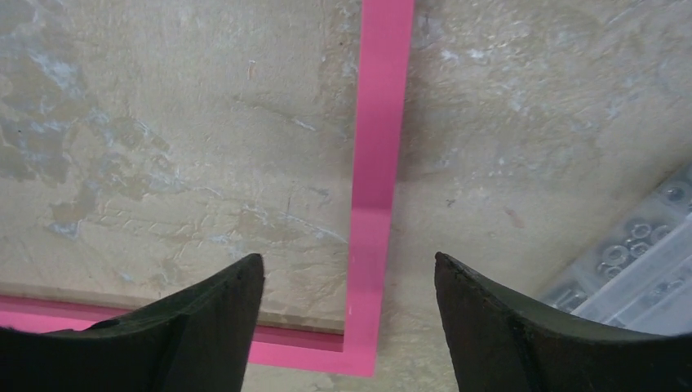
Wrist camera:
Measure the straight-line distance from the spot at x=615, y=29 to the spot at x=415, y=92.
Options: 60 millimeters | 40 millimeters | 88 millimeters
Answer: 88 millimeters
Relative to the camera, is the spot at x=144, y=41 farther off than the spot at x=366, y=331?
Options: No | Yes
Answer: No
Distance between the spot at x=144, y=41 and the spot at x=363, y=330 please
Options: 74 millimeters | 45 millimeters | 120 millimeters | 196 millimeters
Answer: 196 millimeters
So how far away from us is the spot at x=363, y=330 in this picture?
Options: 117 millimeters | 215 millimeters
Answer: 215 millimeters
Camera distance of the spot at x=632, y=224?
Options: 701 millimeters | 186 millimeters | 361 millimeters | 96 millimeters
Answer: 186 millimeters
